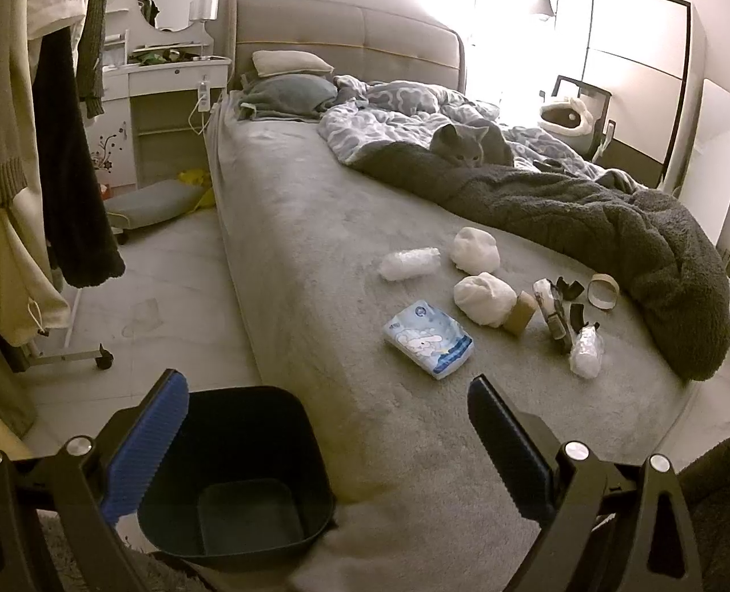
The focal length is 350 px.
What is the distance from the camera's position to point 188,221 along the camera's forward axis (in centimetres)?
130.7

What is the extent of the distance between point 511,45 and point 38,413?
10.889 feet

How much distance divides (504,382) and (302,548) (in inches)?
10.55

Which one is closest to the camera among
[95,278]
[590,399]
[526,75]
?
[590,399]

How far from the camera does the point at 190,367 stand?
0.757 meters

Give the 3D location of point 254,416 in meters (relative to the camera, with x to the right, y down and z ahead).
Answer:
(-0.151, 0.171, 0.457)

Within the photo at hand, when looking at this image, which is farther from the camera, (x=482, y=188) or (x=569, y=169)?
(x=569, y=169)

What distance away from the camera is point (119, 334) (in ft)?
2.557

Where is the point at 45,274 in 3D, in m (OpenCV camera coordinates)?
(-0.528, -0.026, 0.406)

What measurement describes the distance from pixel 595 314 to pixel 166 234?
137.6cm

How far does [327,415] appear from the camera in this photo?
34.7 cm

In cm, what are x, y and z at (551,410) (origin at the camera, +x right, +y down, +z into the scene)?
(17.0, 10.4, 27.3)

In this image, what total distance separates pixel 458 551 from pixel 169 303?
3.187 feet

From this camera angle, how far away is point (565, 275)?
0.478m

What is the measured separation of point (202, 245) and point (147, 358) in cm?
55.4

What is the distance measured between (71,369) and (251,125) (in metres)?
0.935

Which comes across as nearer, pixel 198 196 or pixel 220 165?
pixel 220 165

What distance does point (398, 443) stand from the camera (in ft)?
0.870

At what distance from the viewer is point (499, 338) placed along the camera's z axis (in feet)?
1.129

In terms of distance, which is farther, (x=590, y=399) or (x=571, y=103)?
(x=571, y=103)

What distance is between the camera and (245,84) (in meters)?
1.365

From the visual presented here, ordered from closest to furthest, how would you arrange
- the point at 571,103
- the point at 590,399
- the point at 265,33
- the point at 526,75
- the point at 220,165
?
the point at 590,399 < the point at 220,165 < the point at 265,33 < the point at 571,103 < the point at 526,75

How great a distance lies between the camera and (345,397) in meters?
0.319
